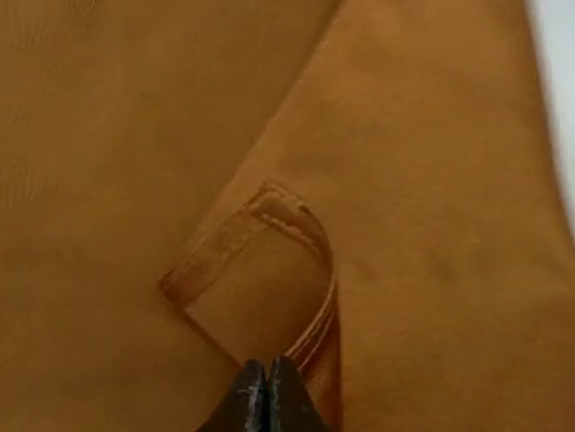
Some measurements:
The spot at column 319, row 390 has a depth from the camera of 18.2 cm.
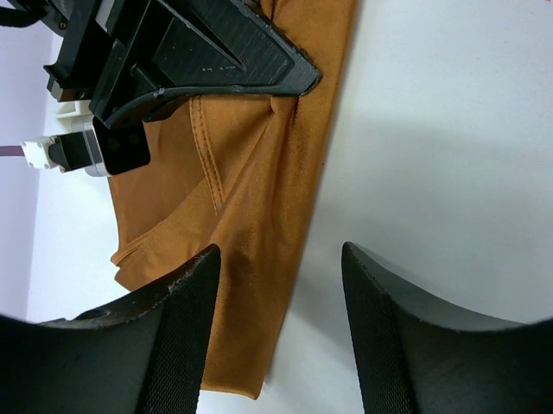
The spot at column 66, row 237 has a depth from the camera of 44.0 cm.
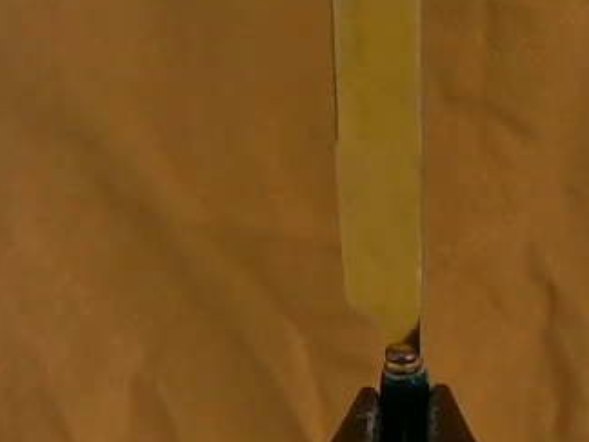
The spot at column 464, row 377 has a depth from the camera of 23.7 cm.
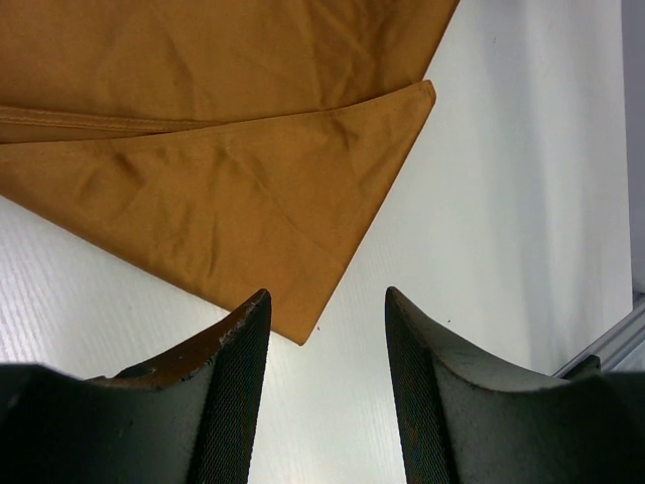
The spot at column 505, row 179 has a depth from the camera of 43.2 cm.
